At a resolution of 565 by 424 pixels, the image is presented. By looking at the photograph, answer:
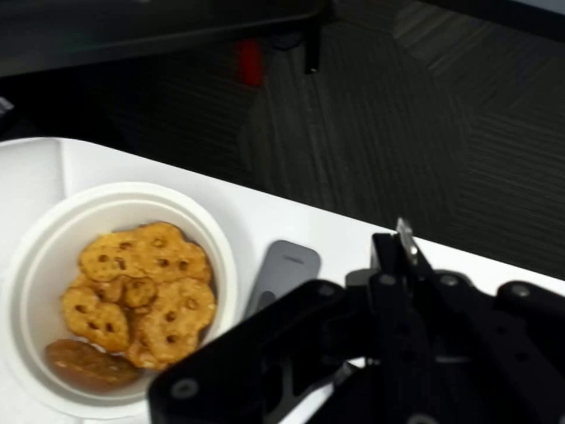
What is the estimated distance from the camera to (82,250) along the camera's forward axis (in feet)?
1.083

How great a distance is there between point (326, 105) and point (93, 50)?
1.015 m

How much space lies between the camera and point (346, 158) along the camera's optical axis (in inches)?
47.74

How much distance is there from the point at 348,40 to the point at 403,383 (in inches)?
55.19

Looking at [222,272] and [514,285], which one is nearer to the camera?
[514,285]

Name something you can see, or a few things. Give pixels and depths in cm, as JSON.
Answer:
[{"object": "spatula", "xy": [408, 241], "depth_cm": 15.3}]

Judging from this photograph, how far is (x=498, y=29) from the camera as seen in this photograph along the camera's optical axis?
134.0 centimetres

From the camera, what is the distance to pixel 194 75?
1.324 meters

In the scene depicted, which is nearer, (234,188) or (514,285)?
(514,285)

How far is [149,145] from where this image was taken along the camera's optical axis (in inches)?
48.94

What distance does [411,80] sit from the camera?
128.9 cm

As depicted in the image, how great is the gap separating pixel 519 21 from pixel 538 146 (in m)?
0.426

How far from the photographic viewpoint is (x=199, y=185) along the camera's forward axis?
0.377 m

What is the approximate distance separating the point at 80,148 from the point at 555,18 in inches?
56.47

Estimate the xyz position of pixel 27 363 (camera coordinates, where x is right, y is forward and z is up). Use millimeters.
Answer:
(-159, 283, -95)

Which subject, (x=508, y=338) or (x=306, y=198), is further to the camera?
(x=306, y=198)

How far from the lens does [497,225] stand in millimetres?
1135

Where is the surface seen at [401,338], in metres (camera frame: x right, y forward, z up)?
(0.026, 0.092, -0.027)
